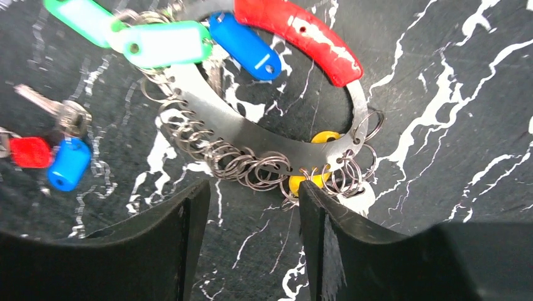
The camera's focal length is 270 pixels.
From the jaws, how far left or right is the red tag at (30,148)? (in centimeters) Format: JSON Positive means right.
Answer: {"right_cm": -15.7}
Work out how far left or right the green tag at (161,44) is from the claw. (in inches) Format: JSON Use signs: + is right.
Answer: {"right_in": -2.0}
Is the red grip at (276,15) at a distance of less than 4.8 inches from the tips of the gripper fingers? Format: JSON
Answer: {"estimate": true}
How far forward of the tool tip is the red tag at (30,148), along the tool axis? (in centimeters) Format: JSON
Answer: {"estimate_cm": 4.3}
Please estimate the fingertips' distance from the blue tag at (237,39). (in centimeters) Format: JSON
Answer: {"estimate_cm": 8.2}
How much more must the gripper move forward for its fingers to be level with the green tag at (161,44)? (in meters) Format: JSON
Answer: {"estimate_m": 0.065}
